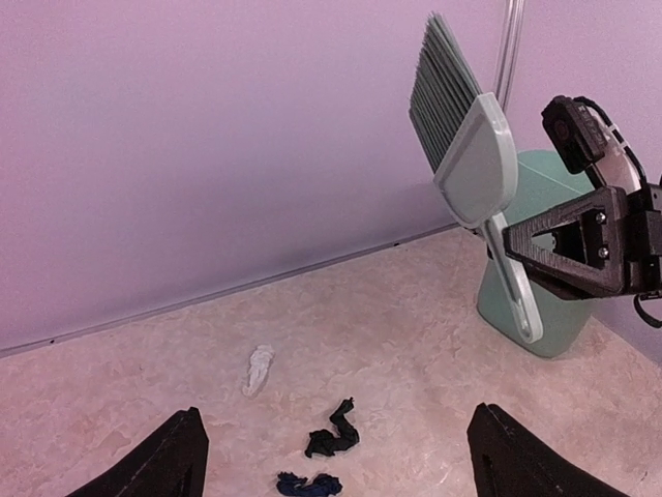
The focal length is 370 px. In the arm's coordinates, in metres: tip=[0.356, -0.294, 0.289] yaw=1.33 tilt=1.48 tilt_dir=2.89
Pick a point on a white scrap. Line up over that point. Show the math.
White scrap: pixel (263, 354)
Where the gripper would land: below the picture
Gap right in the picture ~ -0.065 m
Gap up in the picture ~ 0.258 m
Picture right, in the arm's axes = (cos(yaw), sin(yaw)) = (cos(1.33), sin(1.33)) = (0.238, 0.971)
Picture up, in the arm's axes = (-sin(yaw), cos(yaw)) = (-0.971, 0.238)
Move = gap right * picture right + gap up * picture up = -0.065 * (0.238, 0.971) + 0.258 * (-0.971, 0.238) = (-0.266, -0.002) m
New position = tip + move = (0.356, -0.294) + (-0.266, -0.002) = (0.090, -0.296) m
Distance to move = sqrt((-0.266)**2 + (-0.002)**2) = 0.266 m
Lined up already (within 0.02 m)? 0.266 >= 0.02, so no
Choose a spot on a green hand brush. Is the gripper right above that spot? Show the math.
Green hand brush: pixel (460, 124)
Where the gripper would land: below the picture
Gap right in the picture ~ 0.070 m
Gap up in the picture ~ 0.147 m
Picture right, in the arm's axes = (cos(yaw), sin(yaw)) = (cos(1.33), sin(1.33)) = (0.238, 0.971)
Picture up, in the arm's axes = (-sin(yaw), cos(yaw)) = (-0.971, 0.238)
Move = gap right * picture right + gap up * picture up = 0.070 * (0.238, 0.971) + 0.147 * (-0.971, 0.238) = (-0.126, 0.103) m
New position = tip + move = (0.356, -0.294) + (-0.126, 0.103) = (0.230, -0.191) m
Distance to move = sqrt((-0.126)**2 + 0.103**2) = 0.163 m
Lined up (within 0.02 m)? 0.163 >= 0.02, so no
